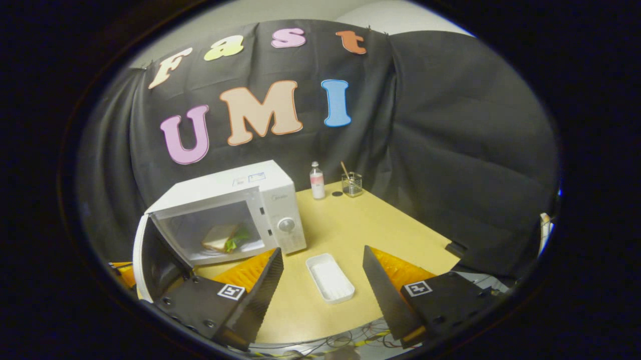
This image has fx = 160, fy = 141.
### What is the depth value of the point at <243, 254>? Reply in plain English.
The point at <243, 254> lies at roughly 15.3 inches from the camera.

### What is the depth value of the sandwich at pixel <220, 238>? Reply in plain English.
The sandwich at pixel <220, 238> lies at roughly 15.0 inches from the camera.

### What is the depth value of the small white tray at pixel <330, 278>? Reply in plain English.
The small white tray at pixel <330, 278> lies at roughly 13.2 inches from the camera.

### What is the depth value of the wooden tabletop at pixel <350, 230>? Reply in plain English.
The wooden tabletop at pixel <350, 230> lies at roughly 20.5 inches from the camera.

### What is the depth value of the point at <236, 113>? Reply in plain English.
The point at <236, 113> lies at roughly 22.8 inches from the camera.

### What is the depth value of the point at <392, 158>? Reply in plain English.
The point at <392, 158> lies at roughly 38.6 inches from the camera.

